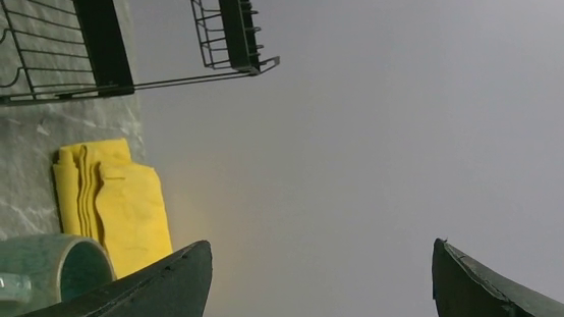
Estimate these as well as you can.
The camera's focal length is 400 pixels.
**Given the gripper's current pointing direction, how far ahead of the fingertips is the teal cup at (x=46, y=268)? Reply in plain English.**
The teal cup at (x=46, y=268): 0.072 meters.

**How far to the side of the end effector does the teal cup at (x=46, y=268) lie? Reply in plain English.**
Should be 0.217 meters left.

